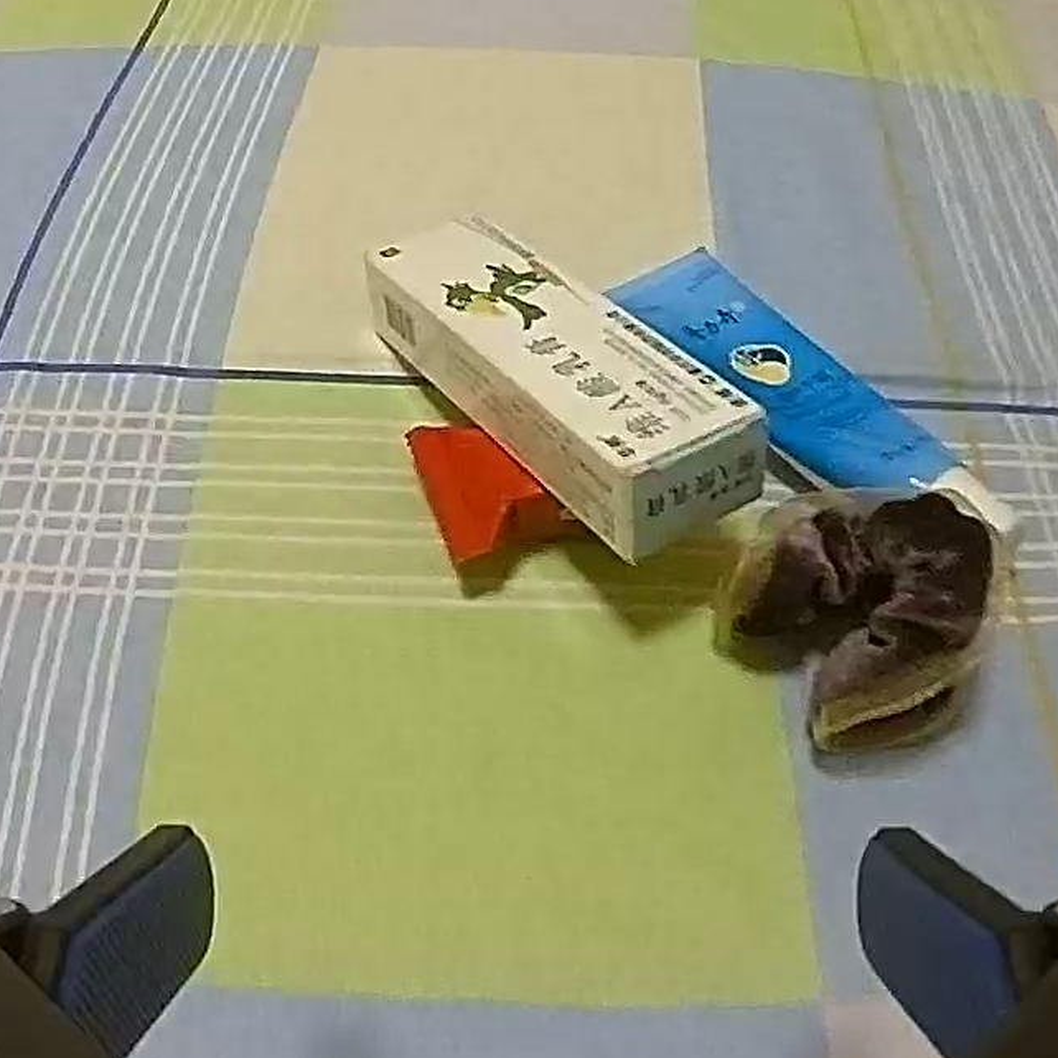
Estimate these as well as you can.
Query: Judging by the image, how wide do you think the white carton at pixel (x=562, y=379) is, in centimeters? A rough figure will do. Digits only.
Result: 4
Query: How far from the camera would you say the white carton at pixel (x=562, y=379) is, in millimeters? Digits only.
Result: 280
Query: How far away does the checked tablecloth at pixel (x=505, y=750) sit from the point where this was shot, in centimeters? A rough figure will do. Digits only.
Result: 28
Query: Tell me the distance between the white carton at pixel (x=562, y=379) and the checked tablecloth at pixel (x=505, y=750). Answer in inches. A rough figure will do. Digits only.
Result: 3
